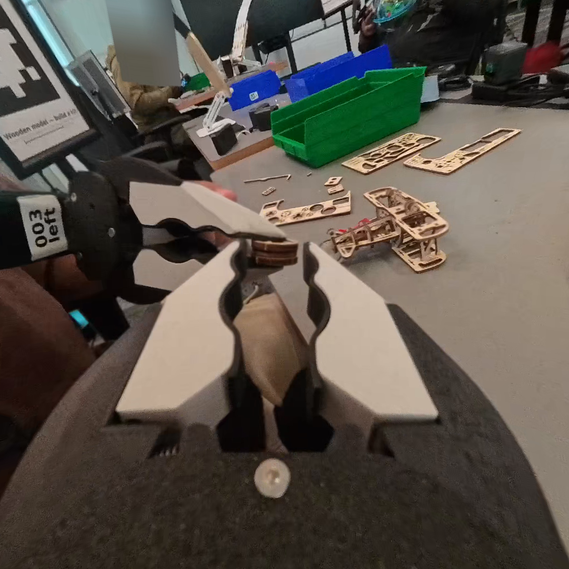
Which is nearer to the camera, would you say: the point at [243, 18] or the point at [551, 255]? The point at [551, 255]
Which lies at a shorter distance from the camera: the point at [239, 23] or the point at [485, 232]? The point at [485, 232]
the depth at the point at [496, 119]? About 55.0 centimetres
Tell me how far into the scene the point at [134, 109] sits, measured from the camera. About 178.8 centimetres
Tell me the distance from the viewpoint to the point at [149, 329]. About 8.4 centimetres
